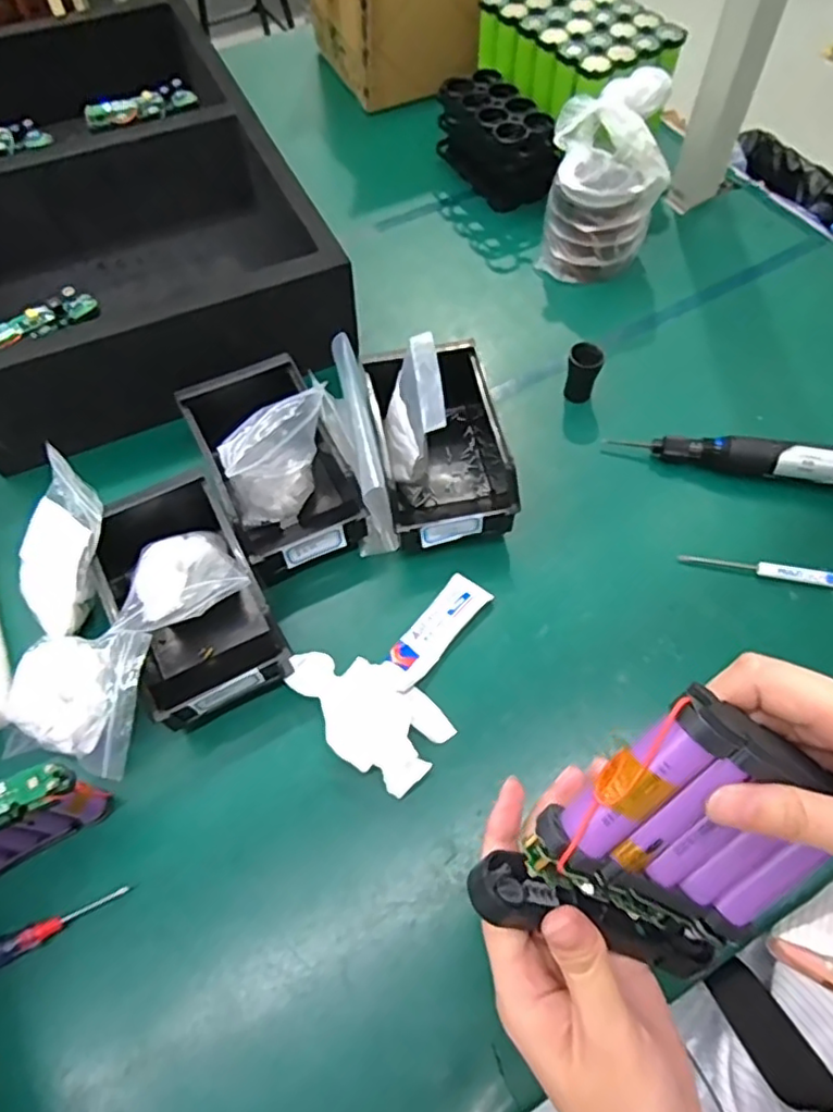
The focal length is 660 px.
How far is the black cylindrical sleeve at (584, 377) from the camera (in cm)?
63.1
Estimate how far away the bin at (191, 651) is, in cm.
50.7
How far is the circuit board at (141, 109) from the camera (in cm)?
72.5
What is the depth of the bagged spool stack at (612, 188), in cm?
69.5
